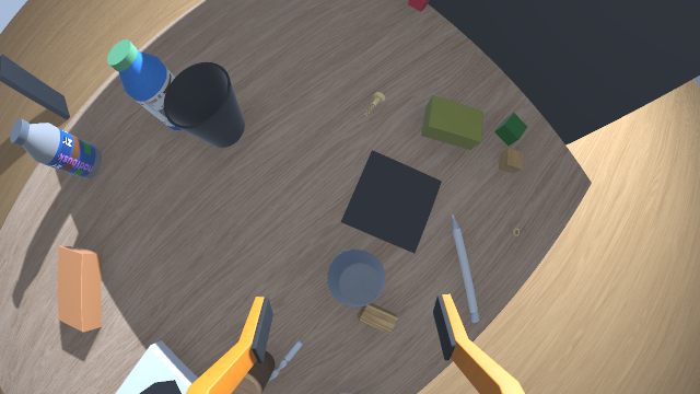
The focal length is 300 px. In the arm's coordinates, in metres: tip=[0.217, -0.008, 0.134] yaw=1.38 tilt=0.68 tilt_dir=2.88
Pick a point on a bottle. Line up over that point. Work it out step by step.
Bottle: at (356, 277)
Going straight down, the gripper lands at: (347, 289)
Gap right in the picture ~ 0.006 m
Gap up in the picture ~ 0.008 m
Picture right, in the arm's axes = (cos(yaw), sin(yaw)) = (cos(1.38), sin(1.38)) = (0.190, 0.982)
Picture up, in the arm's axes = (-sin(yaw), cos(yaw)) = (-0.982, 0.190)
Move = gap right * picture right + gap up * picture up = 0.006 * (0.190, 0.982) + 0.008 * (-0.982, 0.190) = (-0.007, 0.007) m
Goal = tip + move = (0.217, -0.008) + (-0.007, 0.007) = (0.210, -0.001) m
Length of the move = sqrt((-0.007)**2 + 0.007**2) = 0.010 m
Lined up already (within 0.02 m)? 0.010 < 0.02, so yes
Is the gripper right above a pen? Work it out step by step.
Pen: at (465, 271)
Going straight down, the gripper lands at: (347, 289)
Gap right in the picture ~ 0.143 m
Gap up in the picture ~ -0.005 m (measured parallel to the ground, though from here the point appears above the landing spot)
Picture right, in the arm's axes = (cos(yaw), sin(yaw)) = (cos(1.38), sin(1.38)) = (0.190, 0.982)
Picture up, in the arm's axes = (-sin(yaw), cos(yaw)) = (-0.982, 0.190)
Move = gap right * picture right + gap up * picture up = 0.143 * (0.190, 0.982) + (-0.005) * (-0.982, 0.190) = (0.032, 0.139) m
Goal = tip + move = (0.217, -0.008) + (0.032, 0.139) = (0.249, 0.131) m
Length of the move = sqrt(0.032**2 + 0.139**2) = 0.143 m
Lined up (within 0.02 m)? 0.143 >= 0.02, so no
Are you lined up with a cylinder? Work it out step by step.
Cylinder: at (256, 377)
Going straight down, the gripper lands at: (347, 289)
Gap right in the picture ~ -0.087 m
Gap up in the picture ~ -0.098 m
Picture right, in the arm's axes = (cos(yaw), sin(yaw)) = (cos(1.38), sin(1.38)) = (0.190, 0.982)
Picture up, in the arm's axes = (-sin(yaw), cos(yaw)) = (-0.982, 0.190)
Move = gap right * picture right + gap up * picture up = -0.087 * (0.190, 0.982) + (-0.098) * (-0.982, 0.190) = (0.080, -0.104) m
Goal = tip + move = (0.217, -0.008) + (0.080, -0.104) = (0.297, -0.112) m
Length of the move = sqrt(0.080**2 + (-0.104)**2) = 0.131 m
Lined up (within 0.02 m)? 0.131 >= 0.02, so no
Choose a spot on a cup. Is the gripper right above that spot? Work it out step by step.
Cup: at (202, 102)
Going straight down, the gripper lands at: (347, 289)
Gap right in the picture ~ -0.167 m
Gap up in the picture ~ 0.197 m
Picture right, in the arm's axes = (cos(yaw), sin(yaw)) = (cos(1.38), sin(1.38)) = (0.190, 0.982)
Picture up, in the arm's axes = (-sin(yaw), cos(yaw)) = (-0.982, 0.190)
Move = gap right * picture right + gap up * picture up = -0.167 * (0.190, 0.982) + 0.197 * (-0.982, 0.190) = (-0.225, -0.127) m
Goal = tip + move = (0.217, -0.008) + (-0.225, -0.127) = (-0.008, -0.135) m
Length of the move = sqrt((-0.225)**2 + (-0.127)**2) = 0.258 m
Lined up (within 0.02 m)? 0.258 >= 0.02, so no
